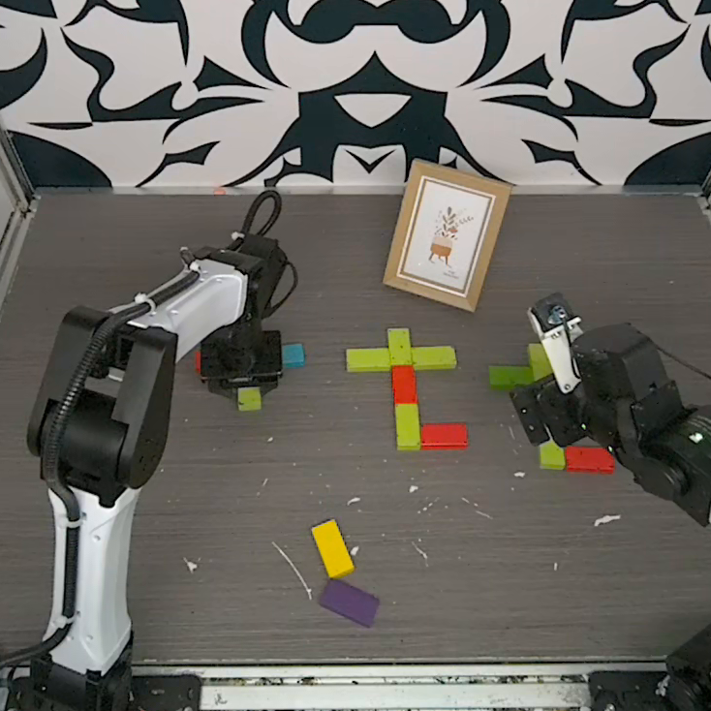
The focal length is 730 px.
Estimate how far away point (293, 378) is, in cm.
101.7
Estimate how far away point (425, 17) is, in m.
1.023
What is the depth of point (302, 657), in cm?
79.8
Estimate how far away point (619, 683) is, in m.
0.769
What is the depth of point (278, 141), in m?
1.194
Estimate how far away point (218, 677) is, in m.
0.782
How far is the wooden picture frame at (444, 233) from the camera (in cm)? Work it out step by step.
Endpoints: (425, 297), (464, 169)
True size ~ 19.4 cm
Apparent size = sqrt((464 - 425)**2 + (297 - 169)**2) = 134 px
Distance = focal length * true size / apparent size = 730 * 19.4 / 134 = 105.7 cm
